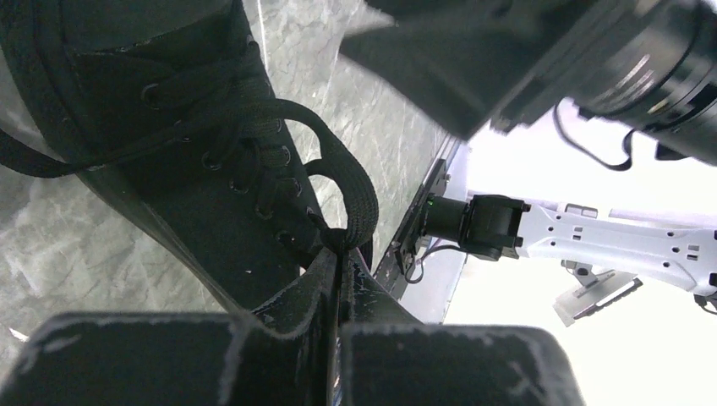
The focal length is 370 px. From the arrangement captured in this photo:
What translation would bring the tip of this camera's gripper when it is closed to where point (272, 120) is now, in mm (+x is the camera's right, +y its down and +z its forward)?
(-30, -54, 6)

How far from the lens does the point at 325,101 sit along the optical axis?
0.933 feet

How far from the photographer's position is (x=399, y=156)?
44.7cm

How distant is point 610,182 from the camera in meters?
0.710

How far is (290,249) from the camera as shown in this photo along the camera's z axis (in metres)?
0.181

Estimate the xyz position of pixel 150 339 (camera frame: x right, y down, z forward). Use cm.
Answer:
(-1.9, 1.2, 3.3)

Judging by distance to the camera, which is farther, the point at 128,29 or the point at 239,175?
the point at 239,175

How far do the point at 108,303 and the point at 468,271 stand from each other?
0.986m

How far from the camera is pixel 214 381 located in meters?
0.030

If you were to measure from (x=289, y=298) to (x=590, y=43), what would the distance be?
0.141 metres

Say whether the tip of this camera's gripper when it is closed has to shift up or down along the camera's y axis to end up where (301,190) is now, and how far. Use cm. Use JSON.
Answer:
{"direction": "up", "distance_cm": 2.4}

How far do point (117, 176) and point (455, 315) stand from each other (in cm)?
101.7

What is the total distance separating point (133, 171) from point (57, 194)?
0.036 metres

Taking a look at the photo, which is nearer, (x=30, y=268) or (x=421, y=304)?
(x=30, y=268)

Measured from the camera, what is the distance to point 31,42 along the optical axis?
10.8 centimetres

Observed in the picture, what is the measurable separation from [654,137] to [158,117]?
0.229 meters

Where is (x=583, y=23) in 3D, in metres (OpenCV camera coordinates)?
(0.079, -0.064, 0.127)

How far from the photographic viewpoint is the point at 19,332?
0.139 meters

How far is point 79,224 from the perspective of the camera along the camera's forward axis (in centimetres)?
15.0

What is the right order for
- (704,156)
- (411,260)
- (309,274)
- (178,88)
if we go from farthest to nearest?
(411,260), (704,156), (178,88), (309,274)

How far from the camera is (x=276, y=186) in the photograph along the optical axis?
167 millimetres

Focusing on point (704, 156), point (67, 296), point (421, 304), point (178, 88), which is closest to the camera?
point (178, 88)

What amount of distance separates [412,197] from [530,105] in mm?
357

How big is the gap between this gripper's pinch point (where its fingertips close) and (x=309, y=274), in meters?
0.045

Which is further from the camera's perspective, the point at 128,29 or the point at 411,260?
the point at 411,260

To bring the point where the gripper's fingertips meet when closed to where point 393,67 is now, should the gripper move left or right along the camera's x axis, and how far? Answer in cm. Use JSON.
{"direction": "right", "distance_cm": 2.3}

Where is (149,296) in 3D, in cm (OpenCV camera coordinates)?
(-10.6, 4.7, 18.5)
